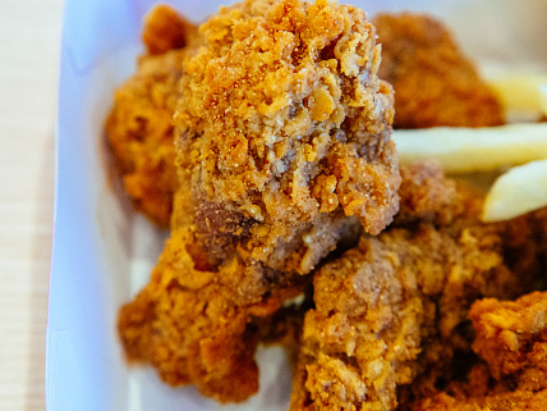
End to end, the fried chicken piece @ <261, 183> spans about 8.5 cm.
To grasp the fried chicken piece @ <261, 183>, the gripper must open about 4.6 cm.
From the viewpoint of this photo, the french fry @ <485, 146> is 21.3 cm away.
